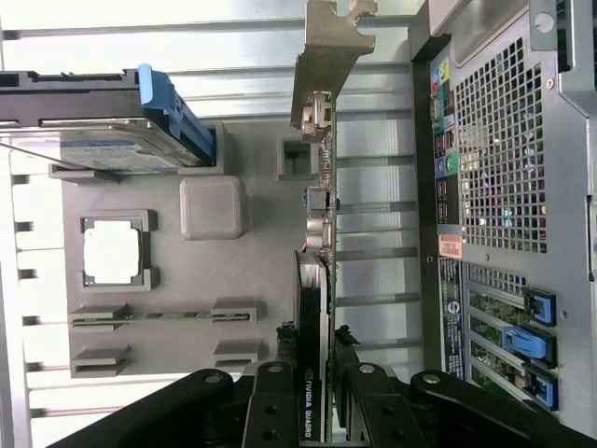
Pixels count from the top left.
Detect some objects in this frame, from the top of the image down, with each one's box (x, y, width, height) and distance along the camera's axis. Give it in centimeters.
- hard drive: [0, 64, 215, 110], 15.6 cm
- gray plastic block: [177, 122, 58, 54], 27.4 cm
- gray plastic block: [276, 130, 43, 51], 27.6 cm
- gray plastic block: [49, 164, 71, 21], 26.4 cm
- gray plastic block: [180, 176, 64, 65], 16.9 cm
- gray plastic block: [80, 209, 78, 23], 29.4 cm
- gray plastic block: [79, 267, 81, 26], 29.5 cm
- gray plastic block: [210, 298, 50, 26], 29.1 cm
- gray plastic block: [68, 304, 62, 28], 28.4 cm
- gray plastic block: [214, 341, 48, 31], 28.8 cm
- gray plastic block: [71, 346, 59, 32], 28.3 cm

